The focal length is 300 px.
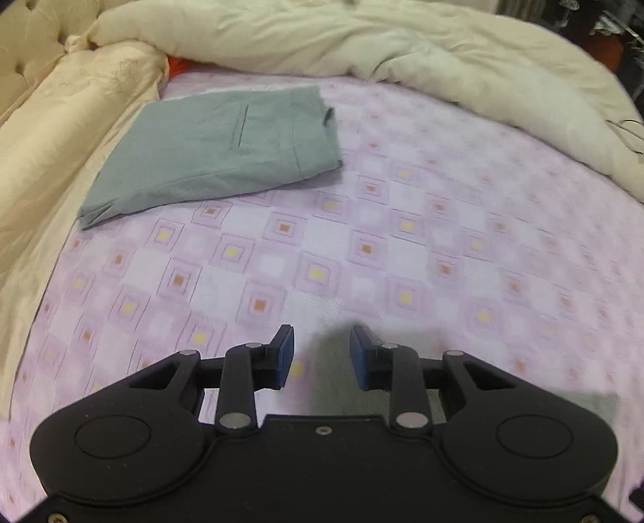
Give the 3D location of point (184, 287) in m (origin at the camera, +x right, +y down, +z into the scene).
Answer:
(-0.097, 0.009, 0.193)

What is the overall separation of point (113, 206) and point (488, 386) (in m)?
0.30

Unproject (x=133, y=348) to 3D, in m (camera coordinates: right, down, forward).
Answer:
(-0.127, 0.049, 0.166)

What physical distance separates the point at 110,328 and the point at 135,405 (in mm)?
150

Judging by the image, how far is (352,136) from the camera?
0.979ft

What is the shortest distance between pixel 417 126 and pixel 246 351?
0.34 m

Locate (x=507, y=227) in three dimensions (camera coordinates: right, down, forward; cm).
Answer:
(17.1, -4.3, 24.2)

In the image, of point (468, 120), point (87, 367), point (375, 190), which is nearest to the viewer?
point (87, 367)

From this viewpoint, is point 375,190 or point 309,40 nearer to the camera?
point 375,190

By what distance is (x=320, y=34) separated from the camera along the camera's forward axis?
1.290ft

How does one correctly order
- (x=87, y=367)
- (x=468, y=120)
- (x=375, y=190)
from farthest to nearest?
1. (x=468, y=120)
2. (x=375, y=190)
3. (x=87, y=367)

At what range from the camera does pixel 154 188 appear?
235mm

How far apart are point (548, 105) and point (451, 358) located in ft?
2.05

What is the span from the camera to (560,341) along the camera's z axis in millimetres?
181

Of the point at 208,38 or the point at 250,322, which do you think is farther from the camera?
the point at 208,38

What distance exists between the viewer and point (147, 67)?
32.8 centimetres

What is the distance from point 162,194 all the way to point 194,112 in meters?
0.13

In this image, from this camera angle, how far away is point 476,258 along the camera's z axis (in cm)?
21.5

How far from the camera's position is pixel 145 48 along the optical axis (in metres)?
0.32

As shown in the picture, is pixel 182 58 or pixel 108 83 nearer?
pixel 108 83

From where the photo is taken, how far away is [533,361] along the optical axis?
0.17 metres

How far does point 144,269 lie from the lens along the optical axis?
19.7 centimetres

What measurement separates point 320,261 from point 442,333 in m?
0.10
